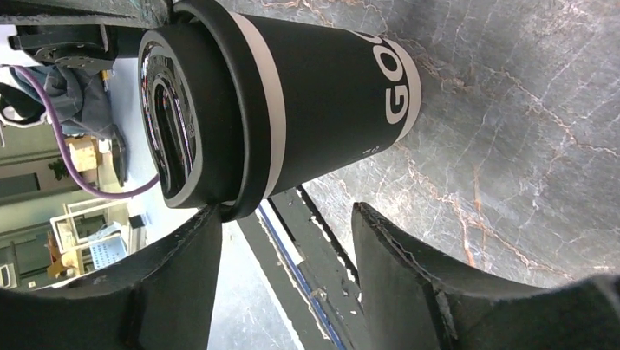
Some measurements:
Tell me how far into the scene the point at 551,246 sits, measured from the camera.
6.4 inches
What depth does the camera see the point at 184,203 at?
5.4 inches
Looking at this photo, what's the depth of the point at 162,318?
3.0 inches
